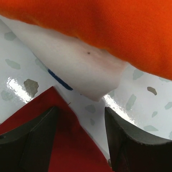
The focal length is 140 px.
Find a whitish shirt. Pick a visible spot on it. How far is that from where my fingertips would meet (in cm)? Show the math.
Where the fingertips would meet: pixel (80, 110), depth ≈ 14.8 cm
Whitish shirt: pixel (75, 60), depth ≈ 8.8 cm
Ahead = object depth - fingertip depth = 8.8 - 14.8 = -6.0 cm
Right of the fingertips ≈ 0.0 cm
Down from the fingertips ≈ -4.1 cm
Straight-line distance = √(ahead² + right² + down²) = √((-6.0)² + 0.0² + (-4.1)²) = 7.3 cm
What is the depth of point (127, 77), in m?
0.156
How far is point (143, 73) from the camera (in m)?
0.157
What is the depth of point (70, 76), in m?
0.094
